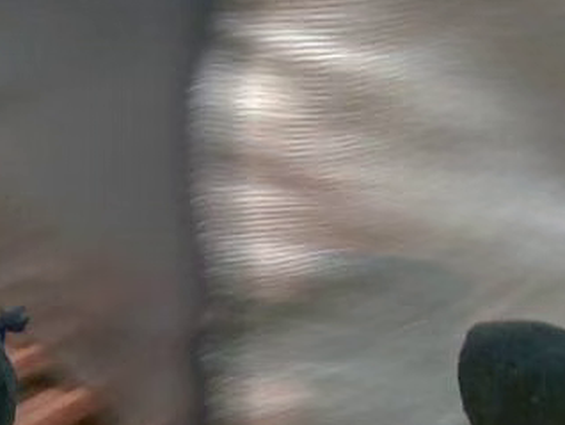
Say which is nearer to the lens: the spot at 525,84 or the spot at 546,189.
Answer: The spot at 525,84, it seems.
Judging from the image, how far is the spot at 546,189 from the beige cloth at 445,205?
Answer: Straight line: 6.7cm.
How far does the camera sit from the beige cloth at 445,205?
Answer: Somewhere near 22.9cm.
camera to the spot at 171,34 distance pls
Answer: I'd say 19.9cm.
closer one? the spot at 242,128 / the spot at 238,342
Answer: The spot at 242,128 is closer to the camera.
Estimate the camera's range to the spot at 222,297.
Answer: I'd estimate 21.8cm.
